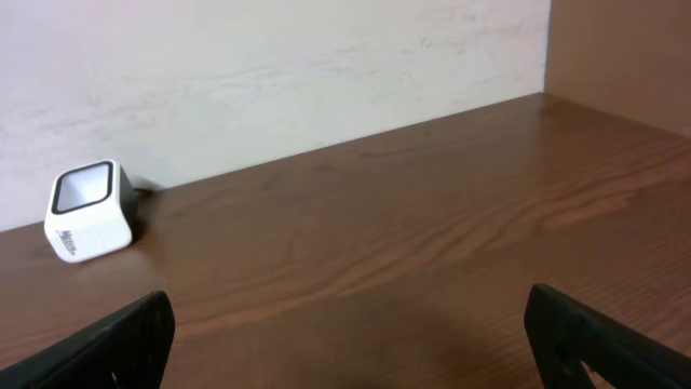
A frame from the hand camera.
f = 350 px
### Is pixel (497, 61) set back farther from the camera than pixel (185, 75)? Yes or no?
yes

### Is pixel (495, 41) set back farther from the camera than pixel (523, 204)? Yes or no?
yes

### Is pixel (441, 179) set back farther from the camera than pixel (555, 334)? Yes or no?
yes

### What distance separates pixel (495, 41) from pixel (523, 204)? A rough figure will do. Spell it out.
fourteen inches

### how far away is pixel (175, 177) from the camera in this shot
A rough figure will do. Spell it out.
twenty-three inches

